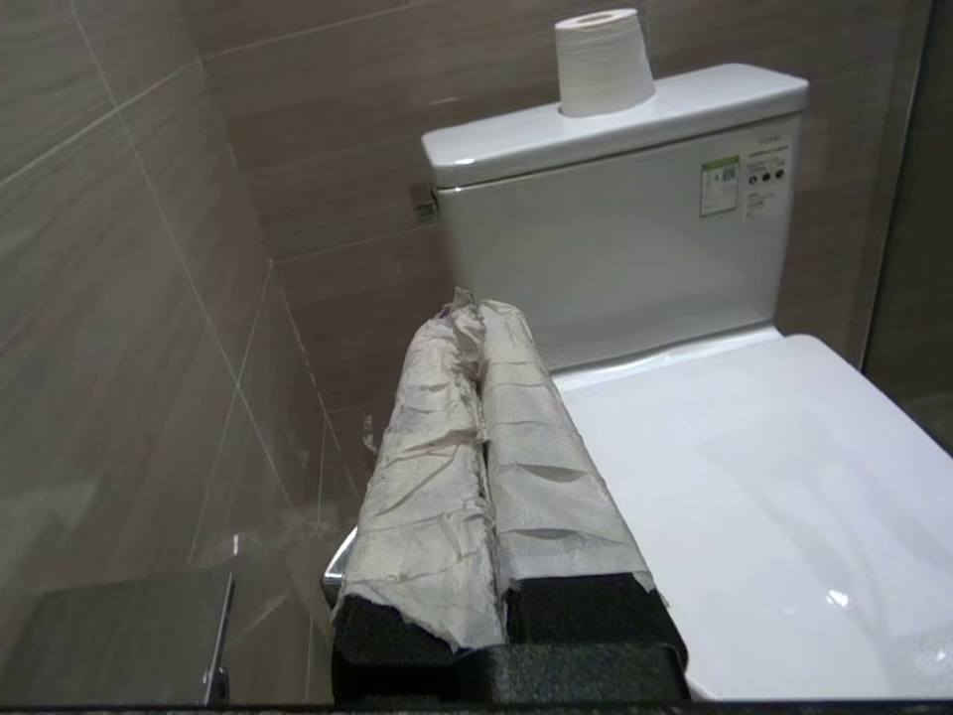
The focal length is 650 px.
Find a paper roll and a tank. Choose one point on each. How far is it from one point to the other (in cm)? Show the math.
Paper roll: at (606, 75), depth ≈ 73.9 cm
Tank: at (614, 212), depth ≈ 74.4 cm
Gap across the image ≈ 15.7 cm
Depth gap = 74.4 - 73.9 = 0.5 cm
Total distance = √(gap across the image² + depth gap²) = √(15.7² + 0.5²) = 15.7 cm
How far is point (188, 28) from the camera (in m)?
0.822
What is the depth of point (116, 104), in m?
0.566
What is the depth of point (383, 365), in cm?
113.5
